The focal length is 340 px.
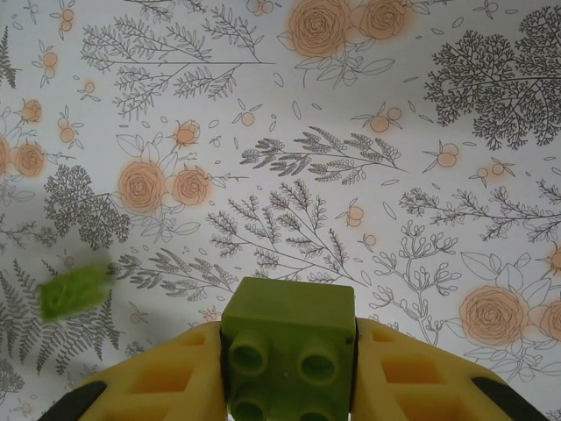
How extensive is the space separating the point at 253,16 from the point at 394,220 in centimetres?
16.9

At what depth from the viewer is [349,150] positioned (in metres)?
0.228

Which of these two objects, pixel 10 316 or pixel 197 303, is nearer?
pixel 197 303

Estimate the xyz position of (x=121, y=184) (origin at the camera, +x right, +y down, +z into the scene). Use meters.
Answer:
(-0.126, -0.020, 0.265)

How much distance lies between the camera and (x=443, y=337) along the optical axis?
0.733 feet

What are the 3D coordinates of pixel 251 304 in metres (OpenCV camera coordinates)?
(-0.008, 0.024, 0.089)

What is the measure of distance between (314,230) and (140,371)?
0.573 ft

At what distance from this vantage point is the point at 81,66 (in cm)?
26.5

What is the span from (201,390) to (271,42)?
22.5 centimetres

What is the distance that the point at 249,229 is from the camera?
24.6cm

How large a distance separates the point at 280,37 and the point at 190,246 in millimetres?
161

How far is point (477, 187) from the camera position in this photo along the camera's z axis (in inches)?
8.39

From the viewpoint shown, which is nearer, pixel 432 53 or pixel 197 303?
pixel 432 53

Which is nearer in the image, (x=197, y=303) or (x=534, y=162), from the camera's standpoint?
(x=534, y=162)

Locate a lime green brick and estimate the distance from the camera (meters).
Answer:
(288, 352), 0.082 meters

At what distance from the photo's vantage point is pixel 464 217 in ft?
0.708

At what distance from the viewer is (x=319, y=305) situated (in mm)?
89

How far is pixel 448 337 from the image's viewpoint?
8.77 inches
